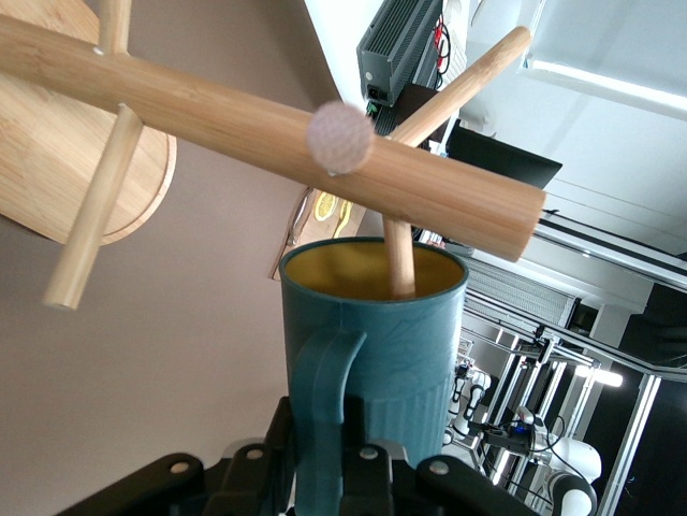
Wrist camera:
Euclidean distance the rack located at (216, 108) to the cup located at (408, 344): 107 mm
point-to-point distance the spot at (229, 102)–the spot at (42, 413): 352 mm
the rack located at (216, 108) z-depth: 147 mm
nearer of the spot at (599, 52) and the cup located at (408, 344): the cup located at (408, 344)
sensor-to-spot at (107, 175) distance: 150 mm
